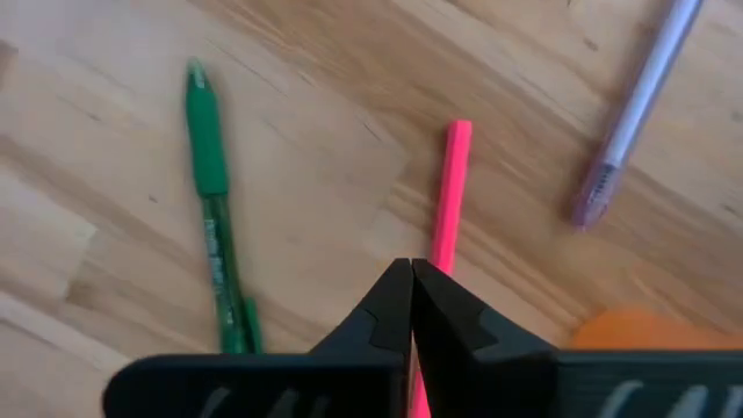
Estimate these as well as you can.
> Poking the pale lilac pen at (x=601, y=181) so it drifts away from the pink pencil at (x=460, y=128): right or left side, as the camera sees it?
left
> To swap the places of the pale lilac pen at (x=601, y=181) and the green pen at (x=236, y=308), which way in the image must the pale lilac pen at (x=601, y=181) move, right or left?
left
